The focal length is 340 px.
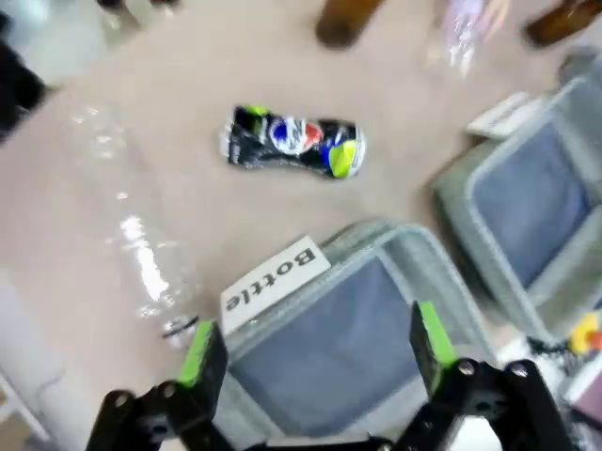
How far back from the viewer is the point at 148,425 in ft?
0.283

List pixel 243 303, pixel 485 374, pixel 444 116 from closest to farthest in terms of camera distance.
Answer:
pixel 485 374, pixel 243 303, pixel 444 116

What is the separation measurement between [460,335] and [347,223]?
17.8cm

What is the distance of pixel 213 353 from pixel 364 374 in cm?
29.0

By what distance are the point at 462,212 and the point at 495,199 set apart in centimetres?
12.1

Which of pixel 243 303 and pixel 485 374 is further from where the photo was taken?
pixel 243 303

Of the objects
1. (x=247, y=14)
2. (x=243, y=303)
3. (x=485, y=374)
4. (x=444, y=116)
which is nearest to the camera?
(x=485, y=374)

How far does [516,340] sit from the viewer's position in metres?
0.398

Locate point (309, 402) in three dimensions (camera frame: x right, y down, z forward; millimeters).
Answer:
(10, 198, 359)

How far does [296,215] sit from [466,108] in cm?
25.6

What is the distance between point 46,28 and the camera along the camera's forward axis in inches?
33.48

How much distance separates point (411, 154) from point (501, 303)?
19.7cm

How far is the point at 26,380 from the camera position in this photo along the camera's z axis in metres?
0.316

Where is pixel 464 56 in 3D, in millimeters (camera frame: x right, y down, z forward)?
(218, -232, 378)

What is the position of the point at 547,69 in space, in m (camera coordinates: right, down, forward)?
(0.396, -0.258, 0.400)

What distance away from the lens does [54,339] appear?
0.320 meters

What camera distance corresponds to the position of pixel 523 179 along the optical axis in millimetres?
384

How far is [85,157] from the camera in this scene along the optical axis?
0.320 m

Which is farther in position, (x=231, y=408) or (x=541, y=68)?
(x=541, y=68)

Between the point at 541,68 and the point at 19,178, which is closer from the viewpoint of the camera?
the point at 19,178

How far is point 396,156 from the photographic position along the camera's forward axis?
0.367m

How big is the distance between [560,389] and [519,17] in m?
0.783

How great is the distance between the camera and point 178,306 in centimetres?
34.0
